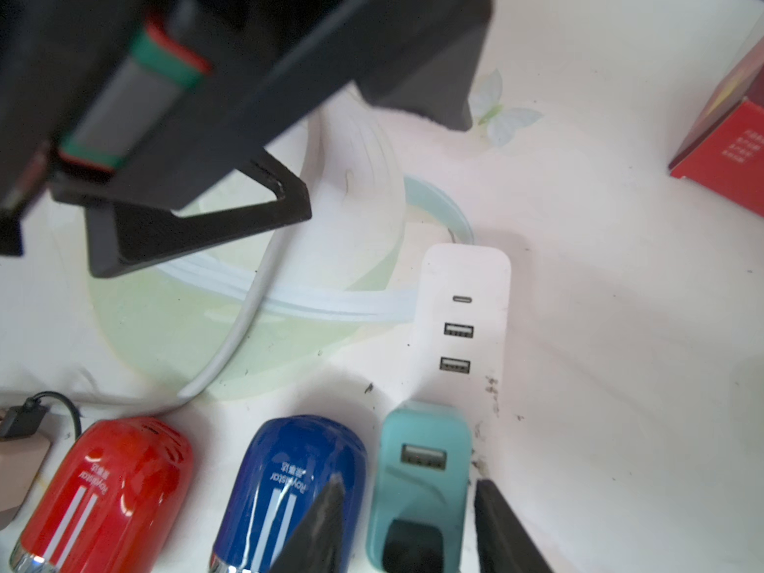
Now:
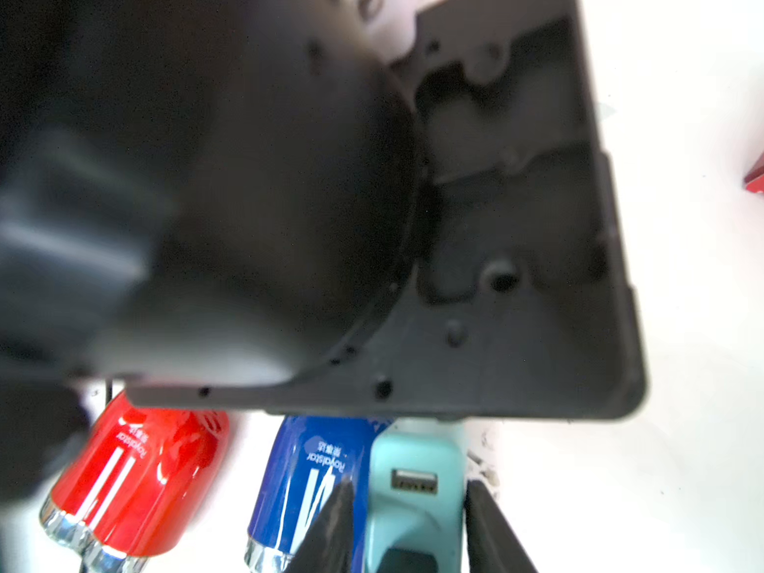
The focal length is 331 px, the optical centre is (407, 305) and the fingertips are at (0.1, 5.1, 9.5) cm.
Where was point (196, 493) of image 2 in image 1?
[165, 519]
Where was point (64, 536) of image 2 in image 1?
out of view
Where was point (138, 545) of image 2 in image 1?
out of view
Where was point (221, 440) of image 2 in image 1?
[185, 468]
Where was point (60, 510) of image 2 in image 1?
[29, 553]
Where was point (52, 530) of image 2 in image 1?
out of view
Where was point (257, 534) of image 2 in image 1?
[223, 554]
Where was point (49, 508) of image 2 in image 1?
[19, 553]
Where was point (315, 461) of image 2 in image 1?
[277, 481]
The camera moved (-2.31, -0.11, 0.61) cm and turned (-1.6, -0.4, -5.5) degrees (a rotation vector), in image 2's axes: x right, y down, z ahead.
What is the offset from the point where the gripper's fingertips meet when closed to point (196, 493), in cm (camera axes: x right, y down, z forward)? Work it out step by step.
In image 1: (165, 519)
Lens distortion: small
Without the rotation = (165, 519) rotated by (1.6, 0.4, 5.5) degrees = (154, 482)
Shift in x = 154 - 196 = -42 px
Pixels from centre = 154 - 407 = -253 px
Depth = (focal length * move right - pixels from centre * move ahead) / shift = (331 * (-2.31) - (-253) * 0.61) / (-42) = (-764.61 - (-154.33)) / (-42) = -610.28 / (-42) = 14.5 cm
Right of the camera: about -9.3 cm
Down from the camera: about 7.6 cm
From the fingertips = (right, down, depth) - fingertips = (-9.3, 7.6, 14.5) - (0.1, 5.1, 9.5) = (-9.4, 2.5, 5.0) cm
Would the fingertips close on that exact spot? no
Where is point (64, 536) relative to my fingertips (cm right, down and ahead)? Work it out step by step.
In image 1: out of view, so can't triangulate
Estimated depth: about 13.1 cm
Right of the camera: about -13.7 cm
Down from the camera: about 8.5 cm
From the fingertips = (right, down, depth) - fingertips = (-13.7, 8.5, 13.1) - (0.1, 5.1, 9.5) = (-13.8, 3.4, 3.6) cm
Would the fingertips close on that exact spot? no
